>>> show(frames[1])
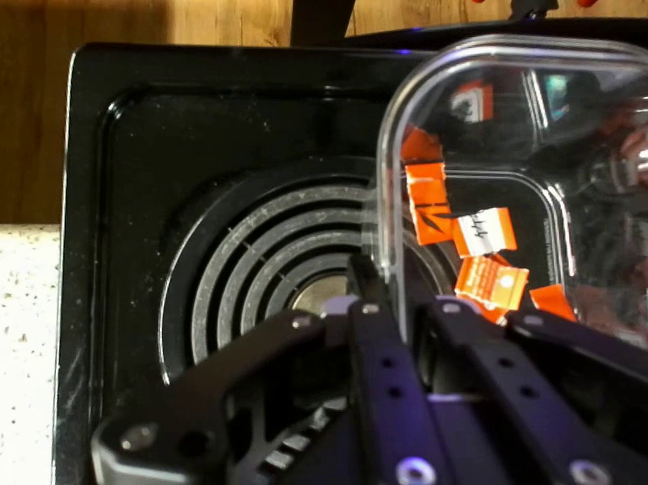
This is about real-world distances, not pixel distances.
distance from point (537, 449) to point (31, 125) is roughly 1.339 meters
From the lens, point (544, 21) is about 0.379 meters away.
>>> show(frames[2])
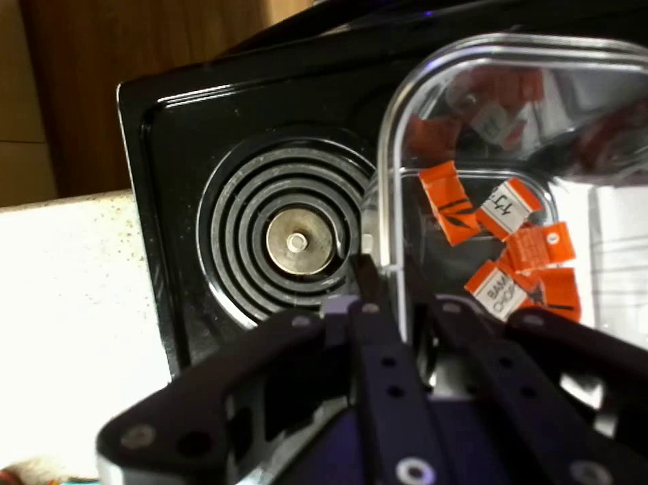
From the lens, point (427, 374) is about 0.132 meters away.
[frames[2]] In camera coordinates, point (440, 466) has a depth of 0.071 meters.
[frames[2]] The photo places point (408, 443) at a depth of 0.075 meters.
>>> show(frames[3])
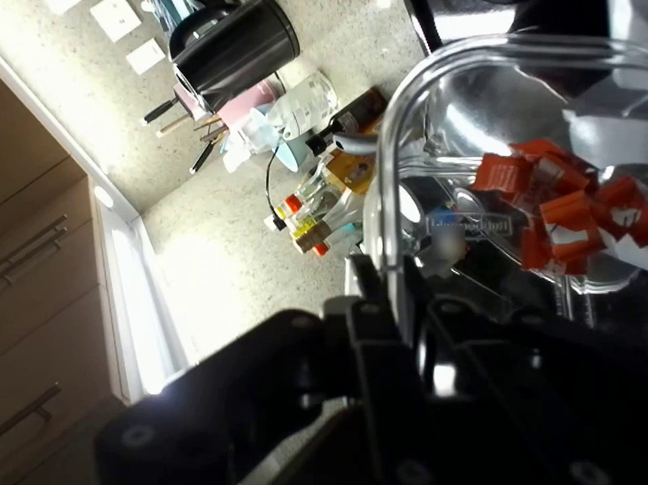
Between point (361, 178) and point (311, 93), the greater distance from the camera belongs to point (311, 93).
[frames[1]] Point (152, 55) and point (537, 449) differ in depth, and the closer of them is point (537, 449).
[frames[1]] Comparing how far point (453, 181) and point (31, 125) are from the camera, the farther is point (31, 125).
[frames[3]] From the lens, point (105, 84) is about 1.750 meters away.
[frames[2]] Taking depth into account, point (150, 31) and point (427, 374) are 1.495 meters apart.
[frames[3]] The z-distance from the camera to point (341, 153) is 0.870 meters.
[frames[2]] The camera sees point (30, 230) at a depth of 0.524 meters.
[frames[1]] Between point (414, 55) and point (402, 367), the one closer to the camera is point (402, 367).
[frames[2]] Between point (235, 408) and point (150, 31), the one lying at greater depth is point (150, 31).
